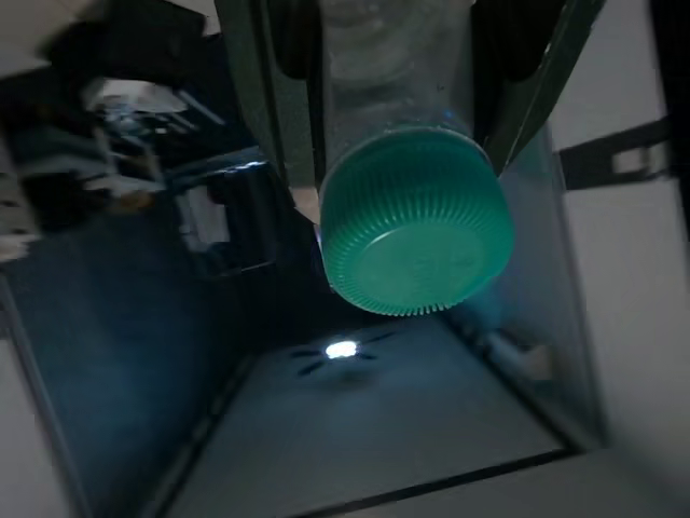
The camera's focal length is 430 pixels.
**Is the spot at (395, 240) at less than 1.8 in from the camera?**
nope

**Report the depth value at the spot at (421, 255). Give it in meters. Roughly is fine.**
0.07 m

